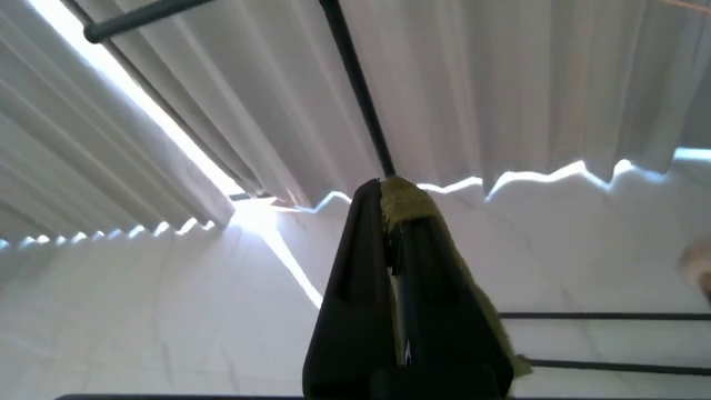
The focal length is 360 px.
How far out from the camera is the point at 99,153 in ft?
5.30

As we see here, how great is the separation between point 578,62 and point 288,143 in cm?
105.2

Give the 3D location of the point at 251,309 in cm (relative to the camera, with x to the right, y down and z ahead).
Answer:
(-43.5, 45.4, 151.1)

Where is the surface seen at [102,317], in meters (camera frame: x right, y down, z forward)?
(-1.255, 0.574, 1.767)

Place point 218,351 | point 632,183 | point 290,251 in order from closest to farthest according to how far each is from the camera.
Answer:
point 632,183, point 218,351, point 290,251

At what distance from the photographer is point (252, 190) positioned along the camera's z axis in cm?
183.9

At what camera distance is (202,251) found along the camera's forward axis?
5.993 ft

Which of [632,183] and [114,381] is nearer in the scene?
[632,183]

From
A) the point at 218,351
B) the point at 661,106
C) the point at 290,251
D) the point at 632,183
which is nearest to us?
the point at 661,106

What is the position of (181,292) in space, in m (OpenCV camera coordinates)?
(-0.827, 0.434, 1.705)

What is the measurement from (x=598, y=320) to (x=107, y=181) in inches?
83.17

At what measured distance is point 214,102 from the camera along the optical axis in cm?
139.6

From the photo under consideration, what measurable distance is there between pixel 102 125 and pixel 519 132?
1.66 metres

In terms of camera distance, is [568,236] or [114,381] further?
[114,381]

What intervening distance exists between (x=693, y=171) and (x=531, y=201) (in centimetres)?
52.1

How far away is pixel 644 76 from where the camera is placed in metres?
1.04

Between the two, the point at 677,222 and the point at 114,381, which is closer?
the point at 677,222

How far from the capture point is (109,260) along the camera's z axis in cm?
204.4

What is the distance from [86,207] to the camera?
1943 millimetres

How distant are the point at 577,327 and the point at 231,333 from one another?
1248 mm

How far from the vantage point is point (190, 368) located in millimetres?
1423

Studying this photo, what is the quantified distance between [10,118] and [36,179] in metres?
0.42

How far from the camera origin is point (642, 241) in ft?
3.78
